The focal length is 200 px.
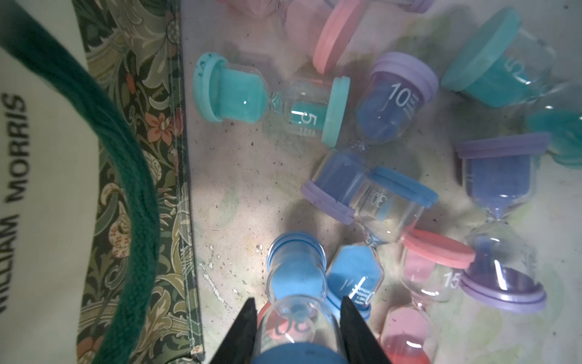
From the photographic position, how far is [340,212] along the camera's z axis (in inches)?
5.27

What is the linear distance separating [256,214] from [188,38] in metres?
0.149

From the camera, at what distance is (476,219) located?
0.163 metres

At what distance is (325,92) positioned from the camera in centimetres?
13.4

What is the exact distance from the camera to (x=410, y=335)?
157 millimetres

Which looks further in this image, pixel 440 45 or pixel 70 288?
pixel 440 45

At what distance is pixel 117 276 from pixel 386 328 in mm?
207

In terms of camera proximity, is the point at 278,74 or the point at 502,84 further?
the point at 278,74

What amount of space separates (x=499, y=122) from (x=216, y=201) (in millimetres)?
232

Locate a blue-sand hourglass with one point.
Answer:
[295, 274]

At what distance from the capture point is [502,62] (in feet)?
0.383

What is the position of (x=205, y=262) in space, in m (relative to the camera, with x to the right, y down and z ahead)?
(-0.081, 0.066, 0.192)

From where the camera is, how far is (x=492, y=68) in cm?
11.9

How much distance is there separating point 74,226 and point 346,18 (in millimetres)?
181

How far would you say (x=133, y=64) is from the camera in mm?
151

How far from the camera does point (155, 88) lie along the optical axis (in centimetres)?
16.7

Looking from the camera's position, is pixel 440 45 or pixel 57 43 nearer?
pixel 57 43

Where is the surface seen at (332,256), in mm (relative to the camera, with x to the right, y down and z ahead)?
(35, 57, 178)
